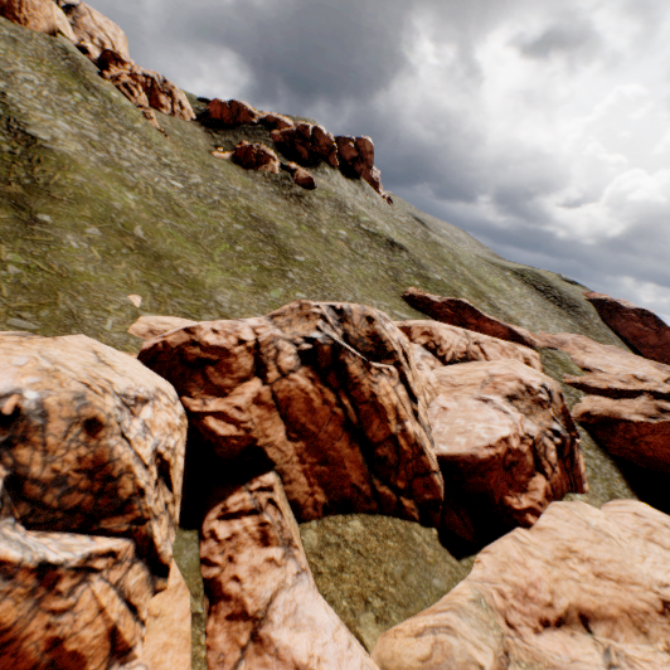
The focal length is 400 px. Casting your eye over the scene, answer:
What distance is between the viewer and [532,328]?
181 feet

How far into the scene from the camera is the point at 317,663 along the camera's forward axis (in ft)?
41.8

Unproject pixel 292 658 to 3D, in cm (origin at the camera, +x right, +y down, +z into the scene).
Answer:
(-135, 1051, 1279)

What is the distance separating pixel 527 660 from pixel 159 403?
18.7 meters

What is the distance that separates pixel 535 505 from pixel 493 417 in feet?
18.2

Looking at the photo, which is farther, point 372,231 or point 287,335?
point 372,231

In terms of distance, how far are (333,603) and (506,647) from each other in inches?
277

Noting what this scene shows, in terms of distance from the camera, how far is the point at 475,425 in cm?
2442

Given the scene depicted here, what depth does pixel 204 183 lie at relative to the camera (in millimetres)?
47143

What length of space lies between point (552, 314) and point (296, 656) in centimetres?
6565

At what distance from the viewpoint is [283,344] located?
20686 millimetres

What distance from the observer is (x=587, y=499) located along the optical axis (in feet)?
92.0

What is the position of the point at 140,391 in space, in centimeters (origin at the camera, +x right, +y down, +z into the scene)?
(-707, 206, 1496)

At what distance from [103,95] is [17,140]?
19.6 meters

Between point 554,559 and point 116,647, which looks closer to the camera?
point 116,647

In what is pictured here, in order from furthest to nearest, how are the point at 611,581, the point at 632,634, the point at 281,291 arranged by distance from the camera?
1. the point at 281,291
2. the point at 611,581
3. the point at 632,634

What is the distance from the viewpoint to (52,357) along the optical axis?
13.8 meters

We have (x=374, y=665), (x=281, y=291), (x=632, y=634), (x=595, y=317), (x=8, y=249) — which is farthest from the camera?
(x=595, y=317)

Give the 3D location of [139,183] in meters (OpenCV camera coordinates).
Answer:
(-17.68, -13.72, 37.94)

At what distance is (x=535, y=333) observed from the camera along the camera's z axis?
54170 millimetres

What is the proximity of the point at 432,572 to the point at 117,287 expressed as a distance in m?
24.2

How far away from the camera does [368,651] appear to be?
14.7m

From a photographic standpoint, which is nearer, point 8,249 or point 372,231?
point 8,249
